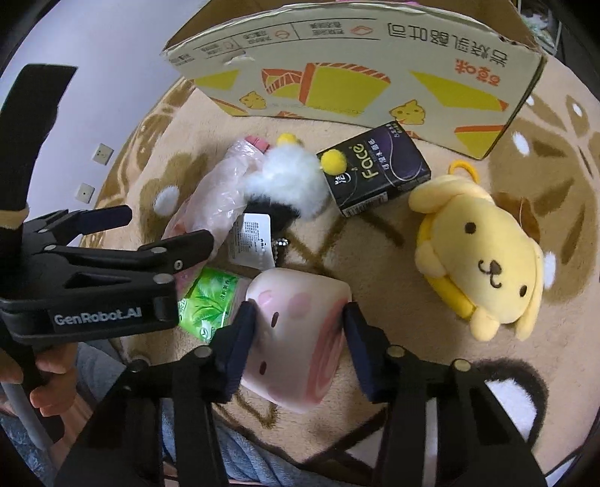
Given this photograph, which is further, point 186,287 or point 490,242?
point 186,287

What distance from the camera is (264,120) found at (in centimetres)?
19.3

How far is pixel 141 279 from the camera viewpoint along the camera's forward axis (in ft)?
0.251

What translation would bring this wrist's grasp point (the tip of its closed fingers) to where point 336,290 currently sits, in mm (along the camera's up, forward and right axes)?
(15, -16, 18)

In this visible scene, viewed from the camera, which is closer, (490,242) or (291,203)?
(490,242)

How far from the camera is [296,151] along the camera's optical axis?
0.449 feet

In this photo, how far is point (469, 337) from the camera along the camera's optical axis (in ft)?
0.366

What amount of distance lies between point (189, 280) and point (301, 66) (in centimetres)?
15.2

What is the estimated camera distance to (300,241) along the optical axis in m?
0.161

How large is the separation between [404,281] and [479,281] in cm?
5.1

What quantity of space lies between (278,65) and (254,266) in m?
0.141

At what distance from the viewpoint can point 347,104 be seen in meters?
0.136

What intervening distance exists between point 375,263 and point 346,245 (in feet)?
0.073

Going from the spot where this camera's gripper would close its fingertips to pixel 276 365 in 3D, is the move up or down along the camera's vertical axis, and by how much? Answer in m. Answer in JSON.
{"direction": "down", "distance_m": 0.019}

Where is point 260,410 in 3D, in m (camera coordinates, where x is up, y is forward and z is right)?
(-0.126, 0.146, -0.030)

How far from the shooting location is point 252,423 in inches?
5.77

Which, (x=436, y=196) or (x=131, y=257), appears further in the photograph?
(x=436, y=196)

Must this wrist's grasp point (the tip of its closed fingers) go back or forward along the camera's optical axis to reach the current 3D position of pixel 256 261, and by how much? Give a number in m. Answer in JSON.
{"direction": "forward", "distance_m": 0.034}

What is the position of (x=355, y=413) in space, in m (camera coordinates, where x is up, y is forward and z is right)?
(-0.114, 0.127, 0.039)

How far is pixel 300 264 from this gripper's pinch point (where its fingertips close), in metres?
0.038

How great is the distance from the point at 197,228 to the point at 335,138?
123 millimetres

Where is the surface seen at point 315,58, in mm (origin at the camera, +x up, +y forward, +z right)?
(107, 97, 9)

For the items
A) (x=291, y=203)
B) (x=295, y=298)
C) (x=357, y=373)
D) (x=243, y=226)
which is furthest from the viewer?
(x=243, y=226)

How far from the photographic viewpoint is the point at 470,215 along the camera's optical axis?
9.4 cm

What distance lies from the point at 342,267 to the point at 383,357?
0.259 feet

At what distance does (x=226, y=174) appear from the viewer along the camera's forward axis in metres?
0.145

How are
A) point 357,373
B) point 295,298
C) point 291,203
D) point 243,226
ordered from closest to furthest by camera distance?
point 357,373
point 295,298
point 291,203
point 243,226
